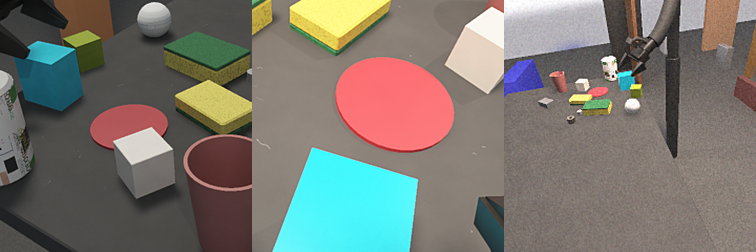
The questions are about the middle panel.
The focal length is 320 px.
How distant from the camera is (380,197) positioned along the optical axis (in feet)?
0.432

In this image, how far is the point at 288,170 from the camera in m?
0.203

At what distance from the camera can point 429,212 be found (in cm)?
21.0

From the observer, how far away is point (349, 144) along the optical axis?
22.6cm

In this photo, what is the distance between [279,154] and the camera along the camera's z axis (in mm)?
208

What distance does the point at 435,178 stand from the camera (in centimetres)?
22.6

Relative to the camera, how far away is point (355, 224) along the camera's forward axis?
0.123 m

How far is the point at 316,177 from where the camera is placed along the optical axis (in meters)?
0.130
